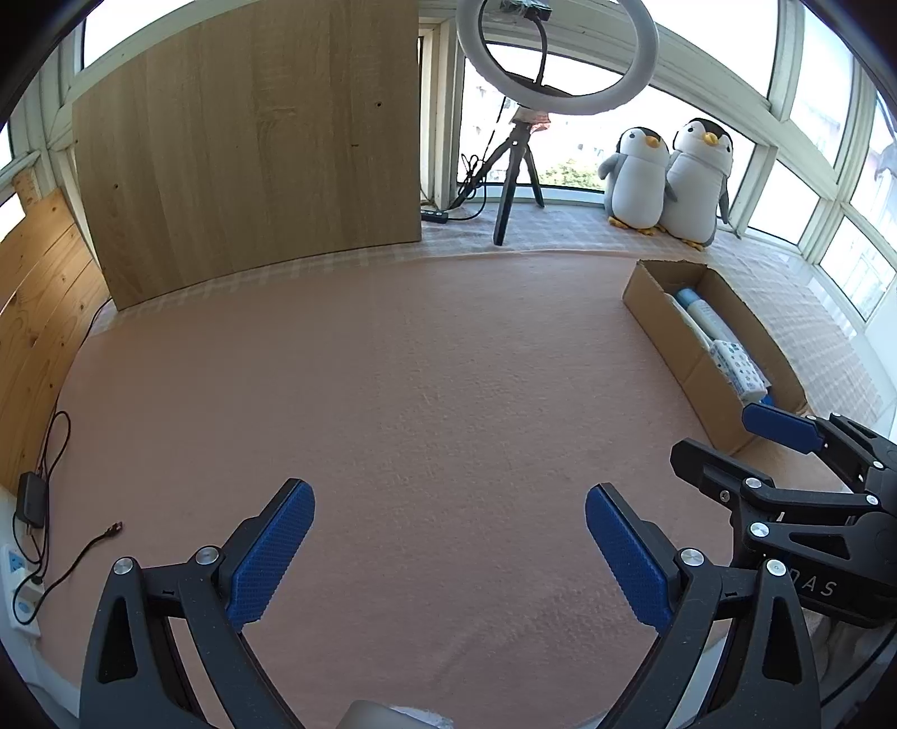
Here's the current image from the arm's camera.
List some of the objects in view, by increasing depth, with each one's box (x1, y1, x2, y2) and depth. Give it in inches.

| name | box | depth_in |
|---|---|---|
| brown cardboard box | [623, 260, 807, 454] | 10.9 |
| black tripod | [449, 121, 545, 246] | 16.4 |
| penguin plush toy | [658, 118, 733, 250] | 18.1 |
| penguin plush toy | [598, 127, 672, 235] | 19.6 |

